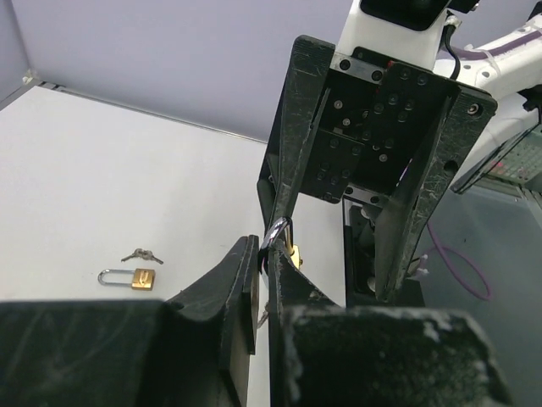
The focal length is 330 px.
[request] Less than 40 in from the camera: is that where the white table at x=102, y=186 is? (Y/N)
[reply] Y
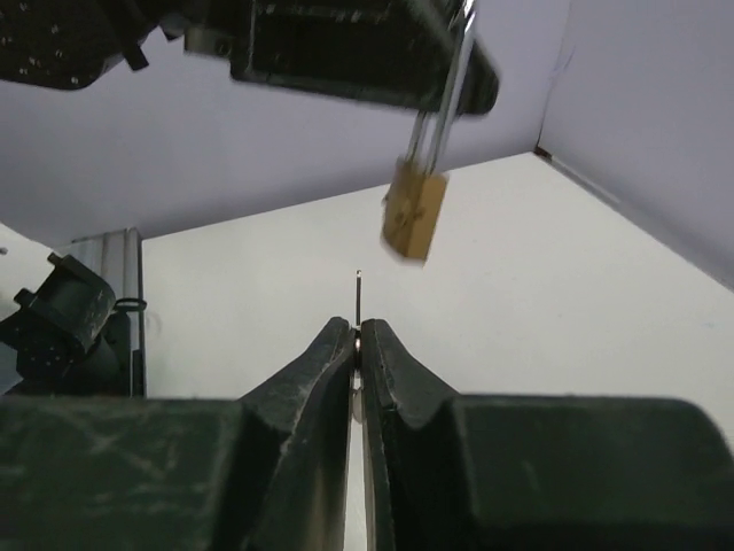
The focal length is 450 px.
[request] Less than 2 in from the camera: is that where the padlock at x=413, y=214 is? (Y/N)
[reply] N
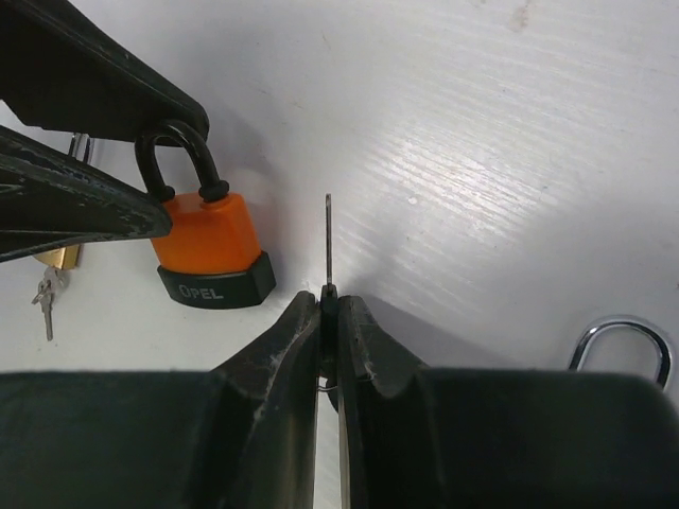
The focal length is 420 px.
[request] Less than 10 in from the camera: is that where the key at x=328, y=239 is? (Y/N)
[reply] Y
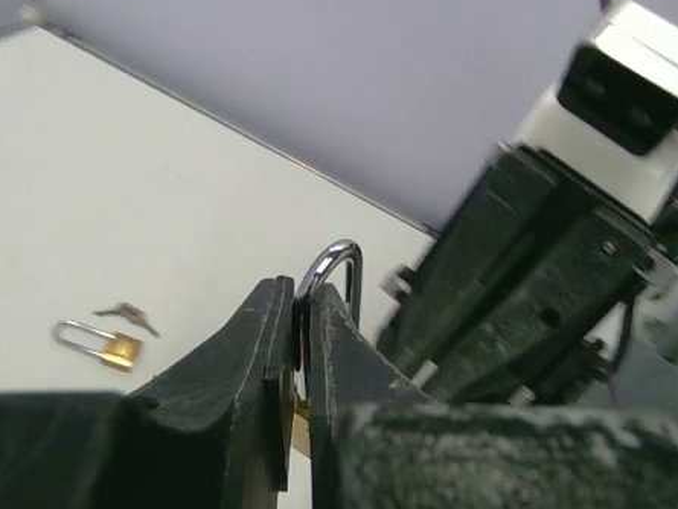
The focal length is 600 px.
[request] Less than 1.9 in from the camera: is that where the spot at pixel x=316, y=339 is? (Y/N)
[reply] N
